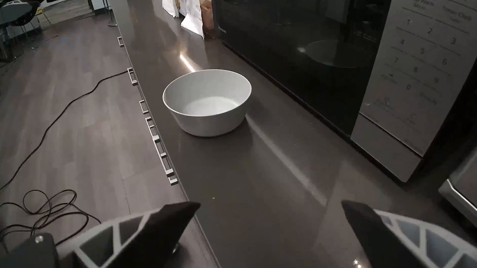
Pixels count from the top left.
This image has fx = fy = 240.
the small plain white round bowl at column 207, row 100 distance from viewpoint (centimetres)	38
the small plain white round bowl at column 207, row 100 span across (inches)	5
